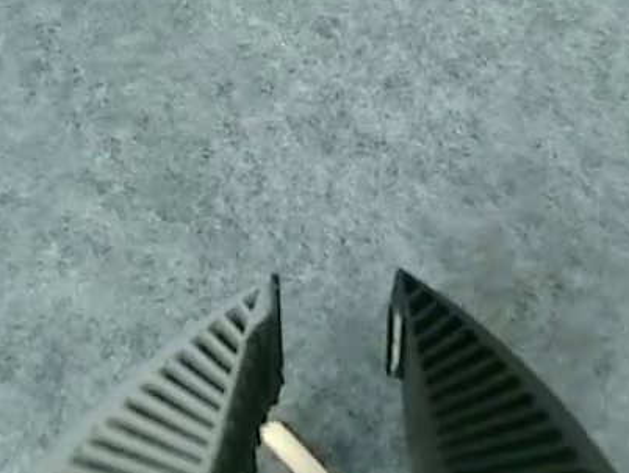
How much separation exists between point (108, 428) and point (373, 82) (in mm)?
139

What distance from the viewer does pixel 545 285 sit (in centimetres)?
19.6

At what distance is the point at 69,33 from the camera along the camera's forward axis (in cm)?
19.7

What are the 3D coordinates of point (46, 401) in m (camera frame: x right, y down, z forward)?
(-0.062, 0.038, 0.170)

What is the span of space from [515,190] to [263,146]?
7.4 cm

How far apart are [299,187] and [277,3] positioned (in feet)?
0.192

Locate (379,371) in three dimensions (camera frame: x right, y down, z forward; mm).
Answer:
(17, 35, 182)

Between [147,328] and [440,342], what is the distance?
93mm

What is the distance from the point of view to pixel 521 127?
0.211 metres

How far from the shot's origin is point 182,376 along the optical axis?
0.346 feet

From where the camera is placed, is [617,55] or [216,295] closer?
[216,295]

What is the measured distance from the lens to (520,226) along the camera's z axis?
201mm

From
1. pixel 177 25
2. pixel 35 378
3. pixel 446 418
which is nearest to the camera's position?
pixel 446 418

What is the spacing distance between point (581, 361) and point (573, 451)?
0.383ft

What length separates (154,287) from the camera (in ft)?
0.593

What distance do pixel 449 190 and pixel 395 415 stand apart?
0.213 ft

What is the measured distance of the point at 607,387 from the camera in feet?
0.622

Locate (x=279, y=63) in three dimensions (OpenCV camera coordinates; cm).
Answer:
(-1.0, -5.0, 20.4)

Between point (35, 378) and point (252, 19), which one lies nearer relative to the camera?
point (35, 378)

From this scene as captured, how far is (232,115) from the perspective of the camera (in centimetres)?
19.8

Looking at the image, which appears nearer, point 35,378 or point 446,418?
point 446,418

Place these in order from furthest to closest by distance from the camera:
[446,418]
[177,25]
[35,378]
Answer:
[177,25]
[35,378]
[446,418]

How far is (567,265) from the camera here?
19.9 centimetres
